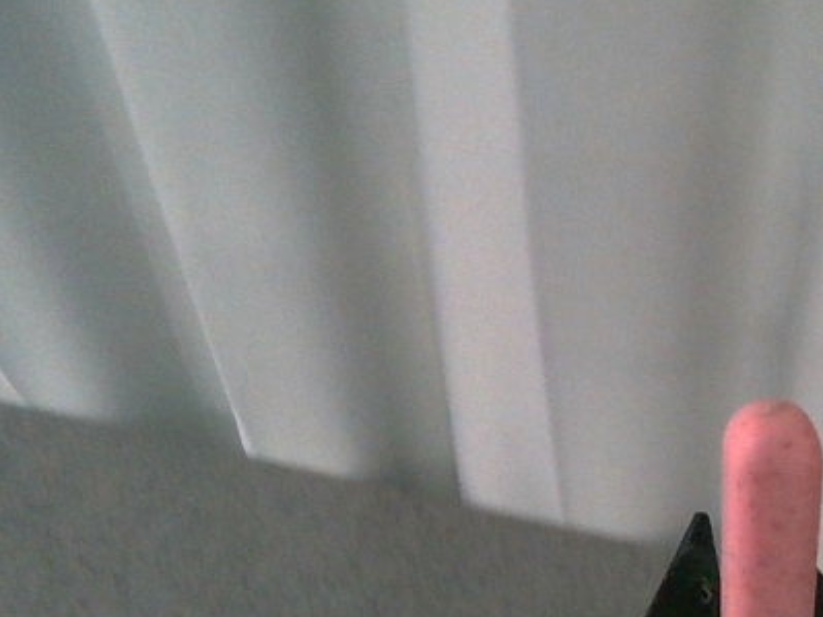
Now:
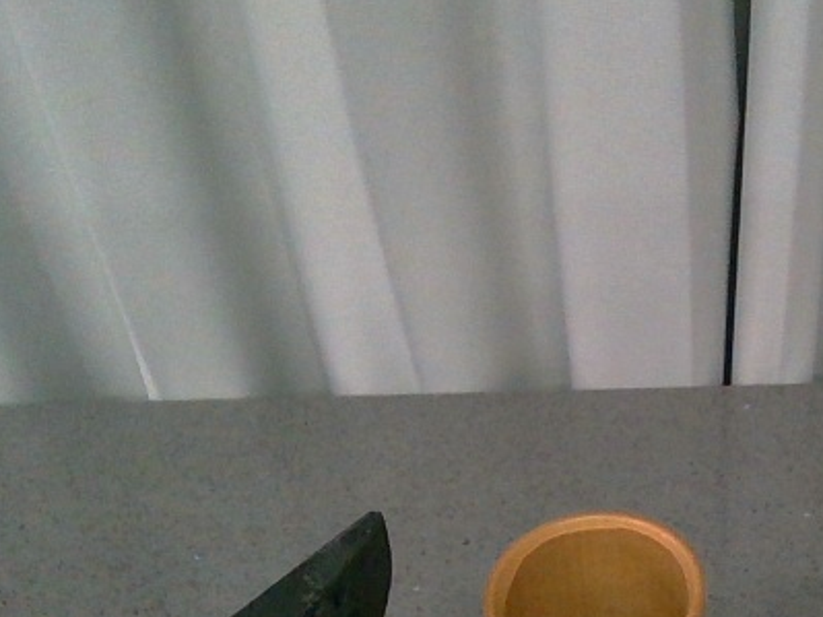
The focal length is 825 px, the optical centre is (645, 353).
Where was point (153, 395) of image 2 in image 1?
[248, 447]
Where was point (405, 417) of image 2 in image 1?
[535, 566]
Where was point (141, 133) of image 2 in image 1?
[245, 152]
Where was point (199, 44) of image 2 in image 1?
[333, 37]
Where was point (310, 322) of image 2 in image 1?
[440, 401]
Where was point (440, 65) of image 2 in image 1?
[666, 121]
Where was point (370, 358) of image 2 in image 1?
[505, 467]
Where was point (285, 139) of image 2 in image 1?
[430, 188]
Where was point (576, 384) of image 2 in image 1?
hidden
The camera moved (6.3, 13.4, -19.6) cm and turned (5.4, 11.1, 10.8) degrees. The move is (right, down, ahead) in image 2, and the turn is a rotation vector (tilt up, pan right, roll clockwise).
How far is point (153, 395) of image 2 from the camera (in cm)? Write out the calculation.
Match in image 1: (248, 447)
Lens distortion: small
Without the rotation = (248, 447) rotated by (-5.4, -11.1, -10.8) degrees = (55, 644)
Shift in y = 644 - 395 = 249 px
Pixels from centre = 644 - 353 = 291 px
Depth = (focal length · move down - pixels from centre · move ahead) / shift = (825 · 13.4 - 291 · (-19.6)) / 249 = (11055 - (-5703.6)) / 249 = 16758.6 / 249 = 67.3 cm
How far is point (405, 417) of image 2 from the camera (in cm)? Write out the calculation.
Match in image 1: (535, 566)
Lens distortion: small
Without the rotation = (535, 566) rotated by (-5.4, -11.1, -10.8) degrees = (414, 696)
Shift in y = 696 - 417 = 279 px
Pixels from centre = 696 - 353 = 343 px
Depth = (focal length · move down - pixels from centre · move ahead) / shift = (825 · 13.4 - 343 · (-19.6)) / 279 = (11055 - (-6722.8)) / 279 = 17777.8 / 279 = 63.7 cm
